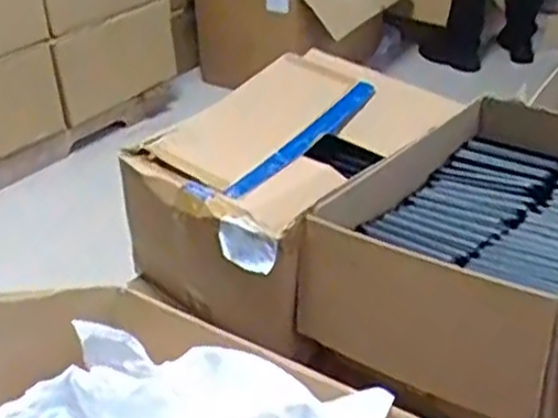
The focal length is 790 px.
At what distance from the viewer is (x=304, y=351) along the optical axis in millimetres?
1172

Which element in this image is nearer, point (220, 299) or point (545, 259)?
point (545, 259)

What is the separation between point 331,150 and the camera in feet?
4.457

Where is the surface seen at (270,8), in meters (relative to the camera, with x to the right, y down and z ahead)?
(-0.028, -0.644, 2.528)

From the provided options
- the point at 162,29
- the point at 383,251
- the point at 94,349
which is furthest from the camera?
the point at 162,29

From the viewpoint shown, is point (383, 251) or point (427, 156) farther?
point (427, 156)

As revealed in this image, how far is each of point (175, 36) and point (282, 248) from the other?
1.709m

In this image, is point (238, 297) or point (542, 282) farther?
point (238, 297)

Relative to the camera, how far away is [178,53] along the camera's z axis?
8.846 feet

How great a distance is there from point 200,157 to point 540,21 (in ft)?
5.702

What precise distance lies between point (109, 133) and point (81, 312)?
187.2cm

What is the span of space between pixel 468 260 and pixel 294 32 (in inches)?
57.19

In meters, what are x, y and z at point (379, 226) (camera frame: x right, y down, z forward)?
(0.154, 0.026, 1.207)

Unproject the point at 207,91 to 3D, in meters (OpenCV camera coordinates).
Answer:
(-0.254, -0.416, 2.803)

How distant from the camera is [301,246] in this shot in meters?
1.091

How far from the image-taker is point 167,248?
131.4 centimetres

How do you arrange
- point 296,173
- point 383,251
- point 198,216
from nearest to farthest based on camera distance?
point 383,251, point 198,216, point 296,173

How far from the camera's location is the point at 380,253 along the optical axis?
1038mm

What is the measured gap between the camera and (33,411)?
26.02 inches

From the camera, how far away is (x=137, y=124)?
2.611 meters

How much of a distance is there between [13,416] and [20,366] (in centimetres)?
5.5

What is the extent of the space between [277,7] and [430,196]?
141.9cm

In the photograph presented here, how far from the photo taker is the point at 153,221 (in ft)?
4.258
